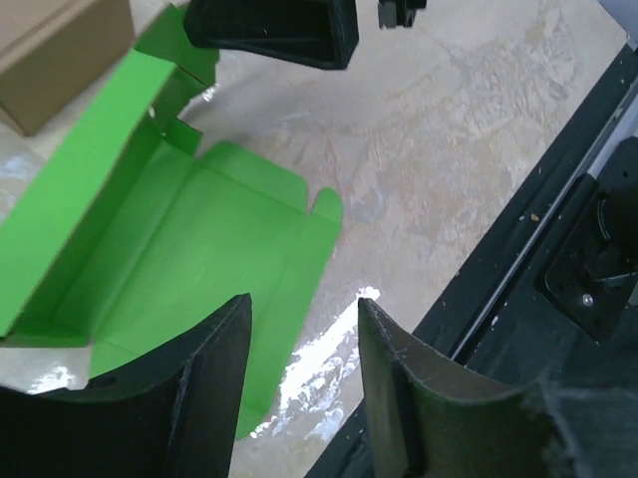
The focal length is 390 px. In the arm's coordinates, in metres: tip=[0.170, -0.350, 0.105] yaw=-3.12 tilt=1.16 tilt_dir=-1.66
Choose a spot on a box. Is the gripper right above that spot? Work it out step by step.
Box: pixel (58, 44)
Where the gripper would land: (270, 327)
Error right in the picture ≈ -0.121 m
Error up in the picture ≈ 0.134 m
Picture right, in the arm's axes = (cos(yaw), sin(yaw)) = (cos(-3.12), sin(-3.12)) = (-1.000, -0.022)
Picture up, in the arm's axes = (-sin(yaw), cos(yaw)) = (0.022, -1.000)
Move = error right × picture right + error up × picture up = -0.121 × (-1.000, -0.022) + 0.134 × (0.022, -1.000) = (0.124, -0.131) m
Target = tip + move = (0.170, -0.350) + (0.124, -0.131) = (0.294, -0.481) m
Length of the move = √(0.124² + (-0.131)²) = 0.180 m
Lined up (within 0.02 m)? 0.180 ≥ 0.02, so no
